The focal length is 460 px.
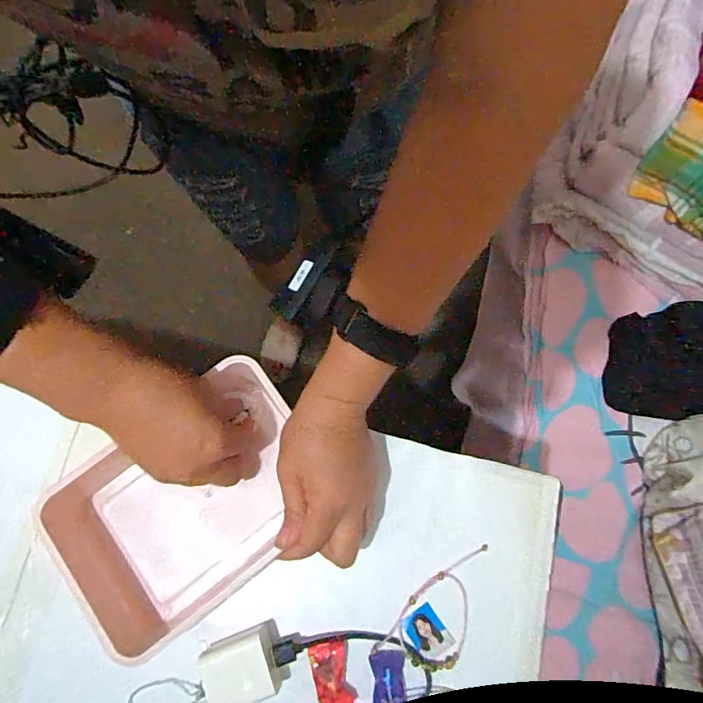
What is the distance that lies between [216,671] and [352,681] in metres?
0.103

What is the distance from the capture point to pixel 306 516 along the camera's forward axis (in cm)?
32.2

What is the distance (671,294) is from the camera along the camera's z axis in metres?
0.727

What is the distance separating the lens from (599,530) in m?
0.659

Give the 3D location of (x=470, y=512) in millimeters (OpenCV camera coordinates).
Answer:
(101, 137, 396)

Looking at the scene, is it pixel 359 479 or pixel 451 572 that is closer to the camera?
pixel 359 479

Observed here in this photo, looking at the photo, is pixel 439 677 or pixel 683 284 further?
pixel 683 284

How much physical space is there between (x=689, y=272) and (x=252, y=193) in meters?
0.690

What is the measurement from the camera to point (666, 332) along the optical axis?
72.6cm

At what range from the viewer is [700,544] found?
55.0 cm

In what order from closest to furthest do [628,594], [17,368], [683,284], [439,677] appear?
[17,368] → [439,677] → [628,594] → [683,284]

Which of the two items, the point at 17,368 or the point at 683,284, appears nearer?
the point at 17,368

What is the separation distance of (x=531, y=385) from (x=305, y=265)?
0.524 meters

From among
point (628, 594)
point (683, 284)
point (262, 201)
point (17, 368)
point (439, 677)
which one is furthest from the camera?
point (683, 284)

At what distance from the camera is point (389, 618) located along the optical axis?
0.368 m

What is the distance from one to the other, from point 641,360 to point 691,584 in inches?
12.81

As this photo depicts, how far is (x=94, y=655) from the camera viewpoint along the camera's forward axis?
37.3 cm

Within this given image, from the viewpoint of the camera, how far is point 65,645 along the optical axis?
0.371 m

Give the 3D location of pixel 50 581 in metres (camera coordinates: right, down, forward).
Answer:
(-0.245, 0.187, 0.378)

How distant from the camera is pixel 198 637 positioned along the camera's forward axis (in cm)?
37.0

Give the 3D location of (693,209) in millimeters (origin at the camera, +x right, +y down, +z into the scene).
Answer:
(462, -192, 626)

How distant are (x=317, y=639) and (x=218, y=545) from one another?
0.110 m

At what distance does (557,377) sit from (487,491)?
0.403 metres
